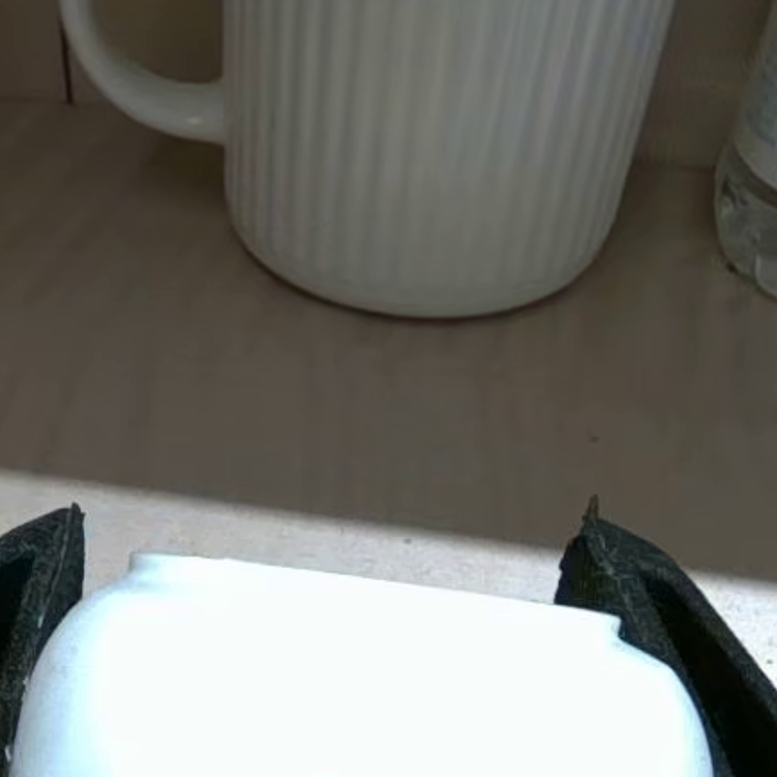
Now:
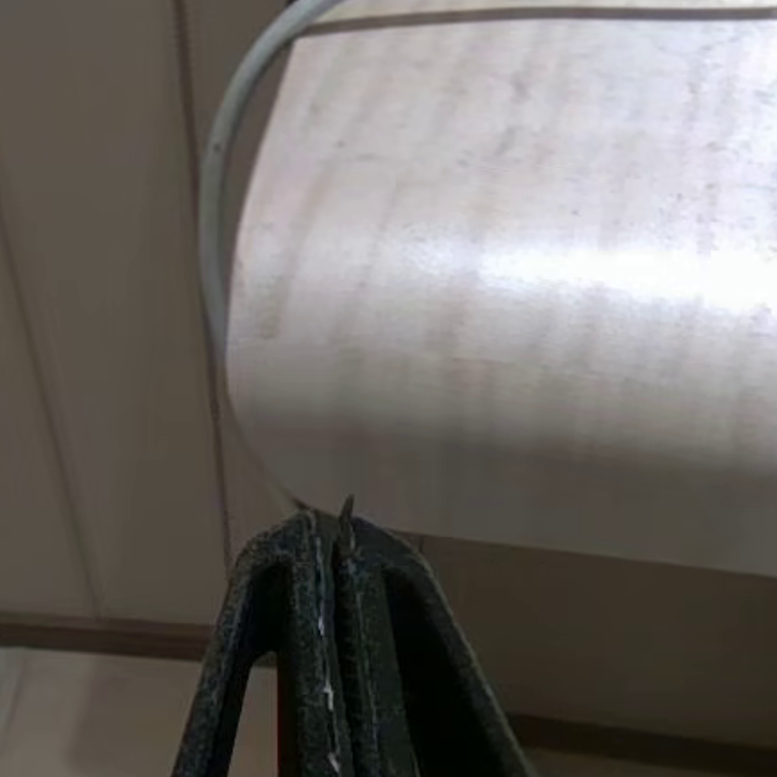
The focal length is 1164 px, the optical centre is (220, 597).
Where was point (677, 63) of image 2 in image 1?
out of view
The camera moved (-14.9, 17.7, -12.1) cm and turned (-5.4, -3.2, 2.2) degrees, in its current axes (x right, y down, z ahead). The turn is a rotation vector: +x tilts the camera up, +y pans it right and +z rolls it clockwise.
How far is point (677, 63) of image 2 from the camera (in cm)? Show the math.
In image 1: out of view, so can't triangulate
Estimated depth ~ 27.5 cm
